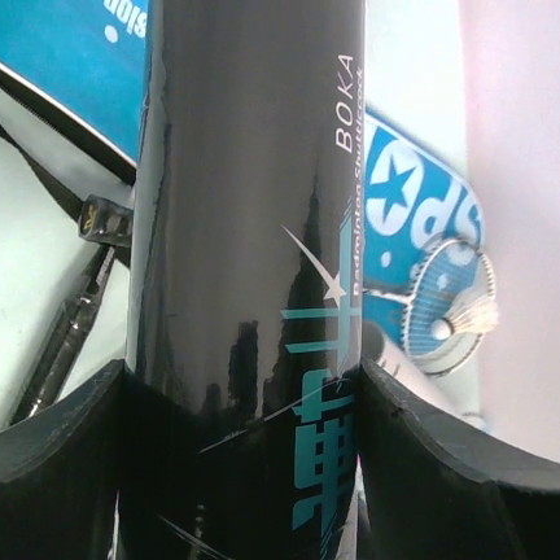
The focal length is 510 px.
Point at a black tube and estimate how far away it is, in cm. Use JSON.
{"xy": [237, 525], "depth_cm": 11.4}
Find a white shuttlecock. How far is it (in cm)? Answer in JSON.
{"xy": [473, 311], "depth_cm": 65.6}
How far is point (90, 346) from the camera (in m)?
0.380
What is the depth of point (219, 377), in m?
0.116
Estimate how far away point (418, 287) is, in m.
0.632
